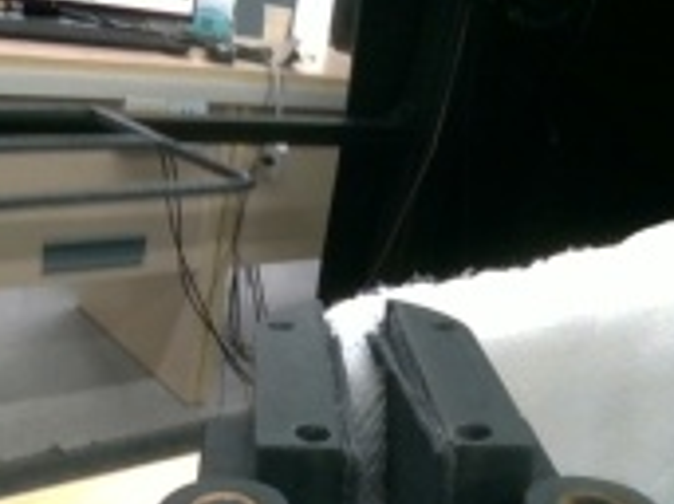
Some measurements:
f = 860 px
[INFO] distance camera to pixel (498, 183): 1.64 m
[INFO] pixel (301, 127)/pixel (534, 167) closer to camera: pixel (301, 127)
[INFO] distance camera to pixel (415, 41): 1.52 m
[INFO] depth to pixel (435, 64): 1.51 m
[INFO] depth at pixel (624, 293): 0.15 m
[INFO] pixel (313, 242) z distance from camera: 1.89 m
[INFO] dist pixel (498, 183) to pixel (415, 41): 0.31 m
